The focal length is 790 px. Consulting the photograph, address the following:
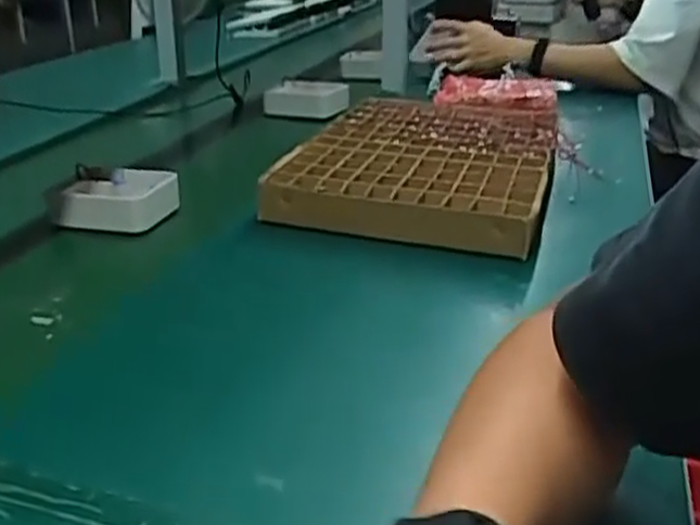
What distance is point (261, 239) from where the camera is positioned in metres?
0.81

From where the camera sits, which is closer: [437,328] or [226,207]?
[437,328]

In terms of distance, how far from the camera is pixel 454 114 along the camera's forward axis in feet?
3.61

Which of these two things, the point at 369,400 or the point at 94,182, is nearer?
the point at 369,400

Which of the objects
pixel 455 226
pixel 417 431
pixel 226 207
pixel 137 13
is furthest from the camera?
pixel 137 13

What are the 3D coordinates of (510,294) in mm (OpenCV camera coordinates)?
(147, 29, 728)

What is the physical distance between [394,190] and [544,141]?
0.926ft

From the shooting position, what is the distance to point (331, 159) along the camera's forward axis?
0.91m

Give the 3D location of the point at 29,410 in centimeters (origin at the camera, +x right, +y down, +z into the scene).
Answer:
(-26.3, 12.2, 64.0)

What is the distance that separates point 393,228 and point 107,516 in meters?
0.43

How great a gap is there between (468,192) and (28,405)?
46.5 centimetres

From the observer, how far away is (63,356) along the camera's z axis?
65.4cm

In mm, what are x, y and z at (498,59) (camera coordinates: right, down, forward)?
(283, -387, 1509)

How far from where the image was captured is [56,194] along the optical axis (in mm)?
853

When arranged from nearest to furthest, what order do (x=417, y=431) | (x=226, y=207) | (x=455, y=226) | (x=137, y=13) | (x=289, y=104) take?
(x=417, y=431)
(x=455, y=226)
(x=289, y=104)
(x=226, y=207)
(x=137, y=13)

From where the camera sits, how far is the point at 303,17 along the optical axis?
2184 millimetres

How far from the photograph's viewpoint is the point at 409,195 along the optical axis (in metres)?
0.79

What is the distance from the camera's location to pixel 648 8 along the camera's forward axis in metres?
1.31

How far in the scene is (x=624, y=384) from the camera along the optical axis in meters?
0.32

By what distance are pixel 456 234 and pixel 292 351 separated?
0.679 ft

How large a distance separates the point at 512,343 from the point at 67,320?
1.397 ft

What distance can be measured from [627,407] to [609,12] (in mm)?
1724

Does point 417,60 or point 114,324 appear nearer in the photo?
point 114,324
